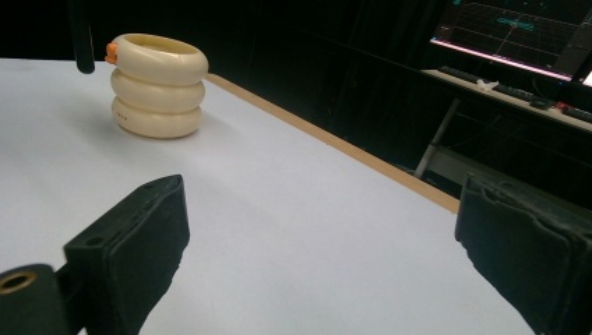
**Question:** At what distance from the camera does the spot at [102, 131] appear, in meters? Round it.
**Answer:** 0.34 m

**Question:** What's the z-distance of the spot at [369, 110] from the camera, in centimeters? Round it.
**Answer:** 163 cm

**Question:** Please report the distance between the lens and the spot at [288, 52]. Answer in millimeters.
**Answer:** 1490 mm

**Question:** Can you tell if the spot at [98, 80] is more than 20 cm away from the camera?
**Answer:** yes

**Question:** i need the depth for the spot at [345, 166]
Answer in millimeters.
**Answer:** 425 mm

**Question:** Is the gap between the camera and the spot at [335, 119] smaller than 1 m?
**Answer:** no

